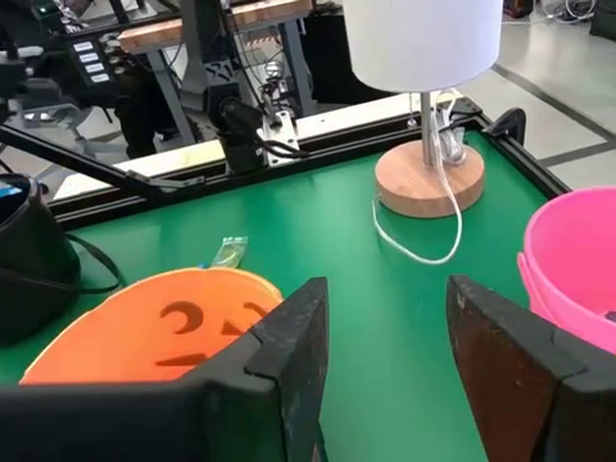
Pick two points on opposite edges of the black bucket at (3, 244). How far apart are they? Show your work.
Real span ≈ 18.3 cm
Opposite edges: (7, 175), (7, 343)
Span in pixels = 343 - 175 = 168 px
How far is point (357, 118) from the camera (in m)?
0.736
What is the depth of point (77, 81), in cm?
182.6
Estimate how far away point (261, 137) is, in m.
0.621
